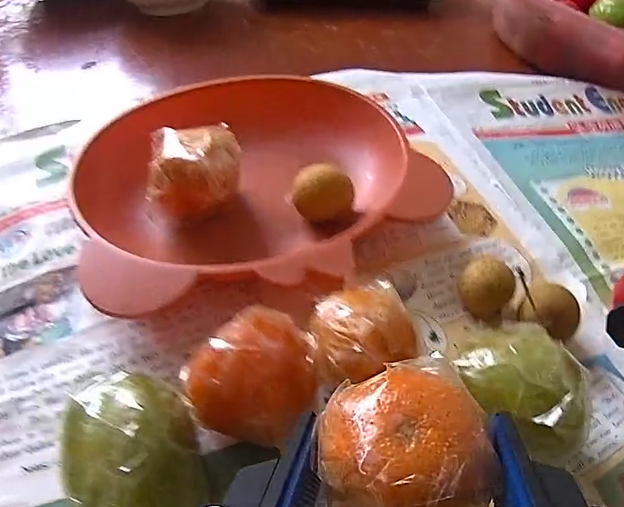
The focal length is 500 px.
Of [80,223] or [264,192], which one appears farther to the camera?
[264,192]

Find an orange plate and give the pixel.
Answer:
[241, 172]

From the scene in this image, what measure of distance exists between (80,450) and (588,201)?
0.28 metres

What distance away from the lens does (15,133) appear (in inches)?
9.93

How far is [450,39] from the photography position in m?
0.40

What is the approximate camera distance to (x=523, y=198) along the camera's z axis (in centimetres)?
25.4

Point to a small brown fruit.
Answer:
(324, 191)

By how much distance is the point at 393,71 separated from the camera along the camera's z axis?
34.3cm

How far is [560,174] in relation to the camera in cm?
27.6

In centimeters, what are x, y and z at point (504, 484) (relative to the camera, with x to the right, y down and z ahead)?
(3.8, 4.7, 8.8)

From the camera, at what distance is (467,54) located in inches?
14.97

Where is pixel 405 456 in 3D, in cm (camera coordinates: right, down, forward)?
(1.7, 3.8, 8.7)

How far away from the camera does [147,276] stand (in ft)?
0.55

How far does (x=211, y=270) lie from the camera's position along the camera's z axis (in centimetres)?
17.0

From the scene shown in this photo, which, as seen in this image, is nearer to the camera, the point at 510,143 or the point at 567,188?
the point at 567,188

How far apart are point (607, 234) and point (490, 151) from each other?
8.5 cm

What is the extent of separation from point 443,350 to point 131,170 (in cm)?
16.5

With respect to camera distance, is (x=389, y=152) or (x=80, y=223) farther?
(x=389, y=152)

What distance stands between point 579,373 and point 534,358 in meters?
0.02
